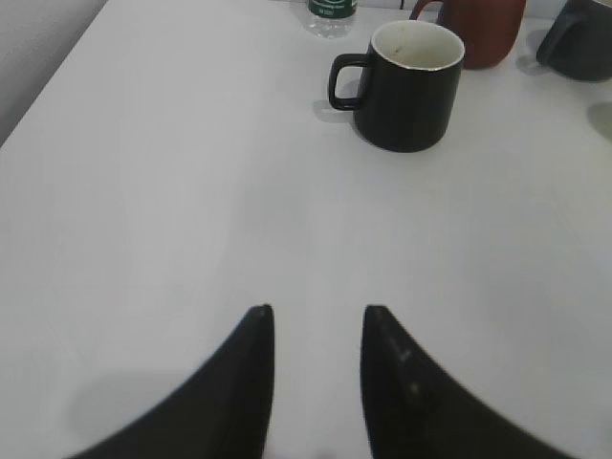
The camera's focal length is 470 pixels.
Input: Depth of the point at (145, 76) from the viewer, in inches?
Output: 20 in
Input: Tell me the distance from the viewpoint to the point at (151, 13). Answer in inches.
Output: 23 in
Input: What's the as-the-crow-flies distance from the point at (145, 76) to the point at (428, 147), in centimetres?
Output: 30 cm
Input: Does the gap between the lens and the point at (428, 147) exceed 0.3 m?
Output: Yep
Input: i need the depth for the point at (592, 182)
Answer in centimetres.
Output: 42 cm
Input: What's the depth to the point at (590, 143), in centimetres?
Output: 46 cm
